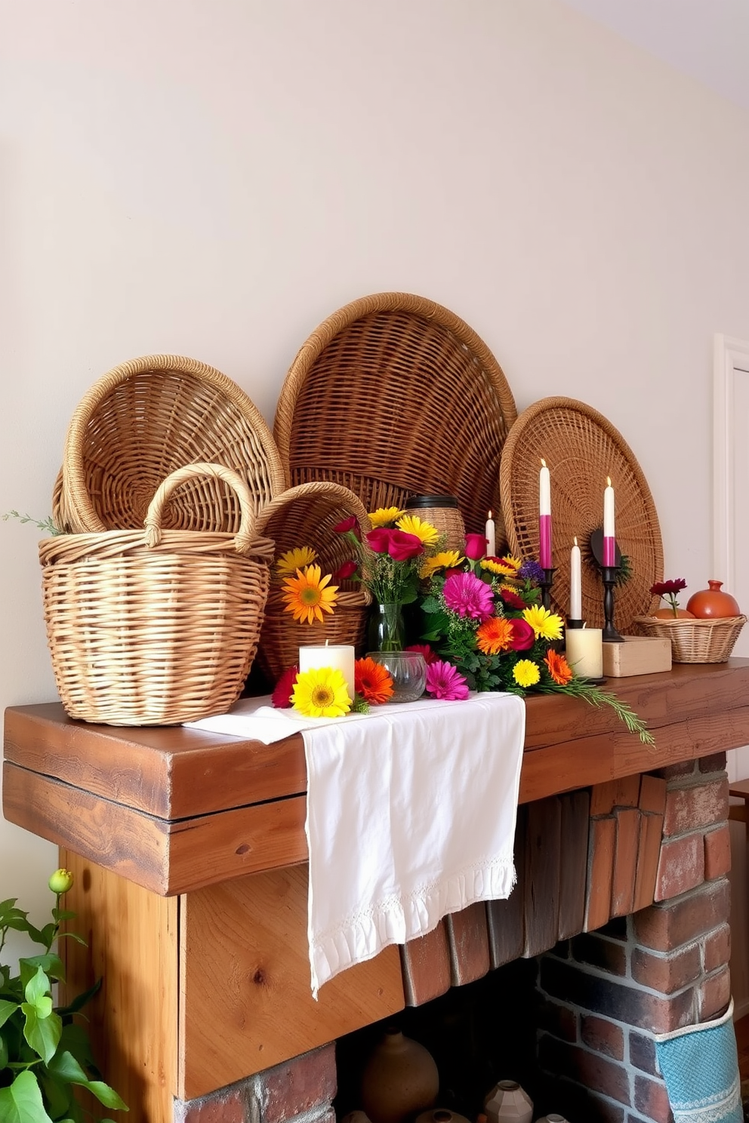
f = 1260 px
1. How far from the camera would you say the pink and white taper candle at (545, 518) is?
7 ft
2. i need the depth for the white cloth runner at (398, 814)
5 ft
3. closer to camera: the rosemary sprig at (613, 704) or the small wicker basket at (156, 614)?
the small wicker basket
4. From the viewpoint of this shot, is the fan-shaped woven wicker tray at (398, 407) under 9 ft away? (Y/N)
Y
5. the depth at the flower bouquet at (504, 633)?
6 ft
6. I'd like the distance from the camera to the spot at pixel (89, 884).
6 ft
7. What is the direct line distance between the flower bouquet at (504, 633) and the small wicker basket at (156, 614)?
2 ft
